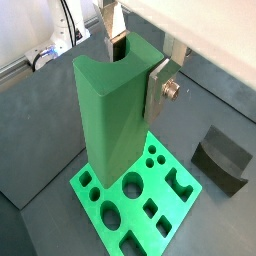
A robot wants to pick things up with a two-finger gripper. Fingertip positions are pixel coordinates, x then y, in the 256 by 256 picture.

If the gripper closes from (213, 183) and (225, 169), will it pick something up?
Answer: Yes

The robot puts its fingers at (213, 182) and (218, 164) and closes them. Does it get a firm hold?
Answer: Yes

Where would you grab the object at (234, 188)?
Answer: [[218, 187], [225, 166]]

